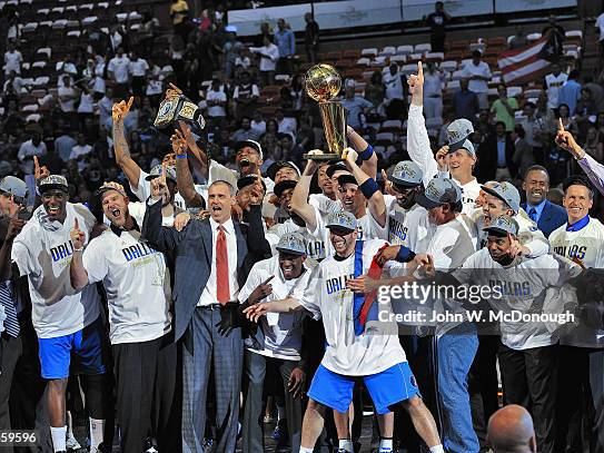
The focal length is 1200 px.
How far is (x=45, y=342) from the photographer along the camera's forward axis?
942 centimetres

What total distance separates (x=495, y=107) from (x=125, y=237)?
9.59m

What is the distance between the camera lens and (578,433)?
347 inches

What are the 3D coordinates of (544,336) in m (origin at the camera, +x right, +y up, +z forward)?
(1.75, -0.79, 8.65)

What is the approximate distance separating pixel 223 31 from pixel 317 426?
1518 cm

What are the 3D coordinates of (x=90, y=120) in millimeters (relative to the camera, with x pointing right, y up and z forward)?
(-3751, 1875, 21318)

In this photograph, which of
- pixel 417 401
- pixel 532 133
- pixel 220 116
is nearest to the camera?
pixel 417 401

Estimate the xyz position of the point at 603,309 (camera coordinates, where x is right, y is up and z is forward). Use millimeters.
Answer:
(2147, -594, 8552)

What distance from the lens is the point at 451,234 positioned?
29.1ft

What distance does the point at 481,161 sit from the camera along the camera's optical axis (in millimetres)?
16231

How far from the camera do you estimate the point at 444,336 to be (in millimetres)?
8694

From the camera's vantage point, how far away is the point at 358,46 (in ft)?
78.7

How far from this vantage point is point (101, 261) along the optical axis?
361 inches

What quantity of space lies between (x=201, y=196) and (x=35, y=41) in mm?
17090

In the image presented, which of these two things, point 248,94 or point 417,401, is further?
point 248,94

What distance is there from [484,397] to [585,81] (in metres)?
10.4

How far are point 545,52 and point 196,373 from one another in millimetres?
12654

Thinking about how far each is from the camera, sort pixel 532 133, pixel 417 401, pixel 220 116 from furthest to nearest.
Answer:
pixel 220 116 > pixel 532 133 > pixel 417 401

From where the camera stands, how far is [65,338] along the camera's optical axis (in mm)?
9432

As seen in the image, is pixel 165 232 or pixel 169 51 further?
pixel 169 51

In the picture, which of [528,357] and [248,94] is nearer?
[528,357]

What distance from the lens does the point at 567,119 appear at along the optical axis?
16.5 m

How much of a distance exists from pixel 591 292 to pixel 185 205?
3417mm
